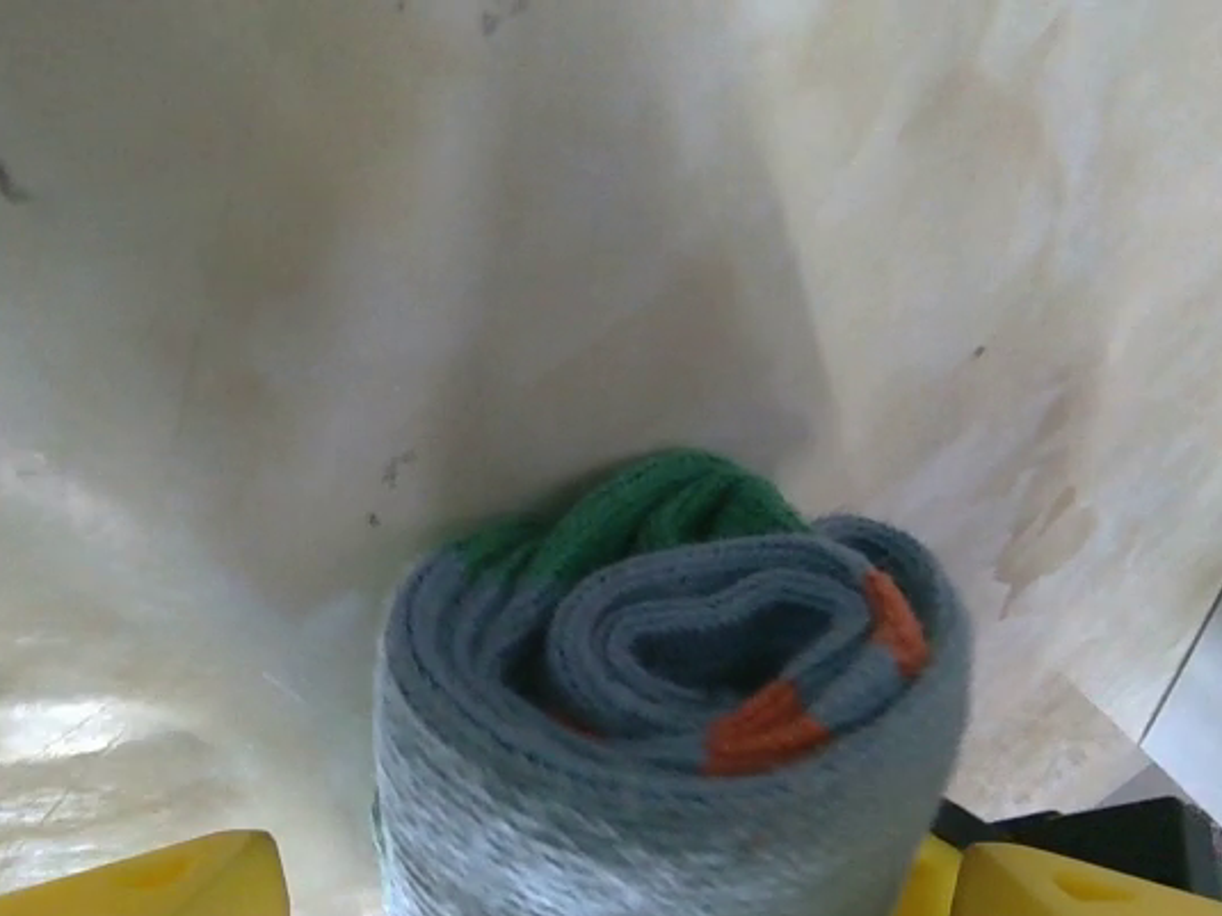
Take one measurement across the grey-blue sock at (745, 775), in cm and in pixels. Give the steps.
Actual size ~ 5.3 cm
Edges: (378, 768), (947, 779)
Apparent size = sqrt((947 - 378)**2 + (779 - 768)**2) = 569 px
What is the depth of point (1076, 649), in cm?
27.3
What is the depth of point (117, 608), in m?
0.074
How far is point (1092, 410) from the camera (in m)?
0.152
